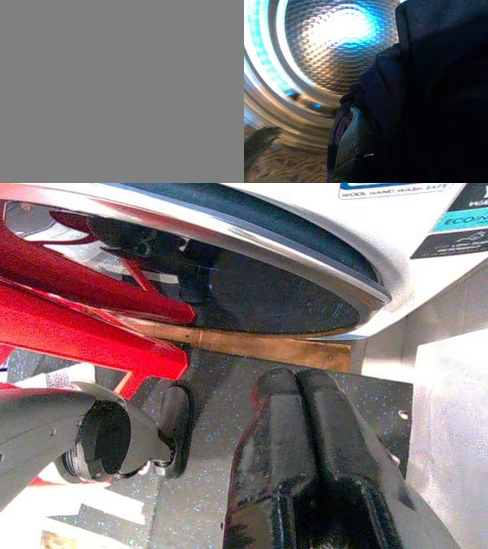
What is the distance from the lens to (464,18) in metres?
0.074

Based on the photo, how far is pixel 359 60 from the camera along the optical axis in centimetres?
37.8

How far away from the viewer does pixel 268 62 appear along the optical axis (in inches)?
13.03

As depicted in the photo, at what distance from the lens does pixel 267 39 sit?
0.323 m

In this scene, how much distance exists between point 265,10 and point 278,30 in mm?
39

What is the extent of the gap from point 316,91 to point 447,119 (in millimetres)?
346

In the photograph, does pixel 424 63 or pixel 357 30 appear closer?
pixel 424 63

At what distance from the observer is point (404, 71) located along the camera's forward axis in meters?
0.078

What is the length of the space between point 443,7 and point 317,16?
0.320 m

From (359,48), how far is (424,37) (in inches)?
12.13

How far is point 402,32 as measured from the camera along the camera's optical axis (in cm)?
8.1

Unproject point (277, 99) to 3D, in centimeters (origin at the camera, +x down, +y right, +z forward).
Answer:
(1.9, -20.1, 34.6)

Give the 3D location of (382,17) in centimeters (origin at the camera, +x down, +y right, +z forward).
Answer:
(-17.0, 3.6, 36.0)

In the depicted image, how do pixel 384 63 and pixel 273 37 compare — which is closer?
pixel 384 63

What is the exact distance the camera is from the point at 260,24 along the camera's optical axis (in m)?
0.310

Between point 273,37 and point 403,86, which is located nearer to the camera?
point 403,86

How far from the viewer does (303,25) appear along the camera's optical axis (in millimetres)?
339

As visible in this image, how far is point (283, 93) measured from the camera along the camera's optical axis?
13.81 inches

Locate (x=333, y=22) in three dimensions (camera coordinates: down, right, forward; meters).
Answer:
(-0.153, -0.075, 0.345)

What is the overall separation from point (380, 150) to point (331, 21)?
1.130 ft

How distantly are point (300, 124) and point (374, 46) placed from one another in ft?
0.816
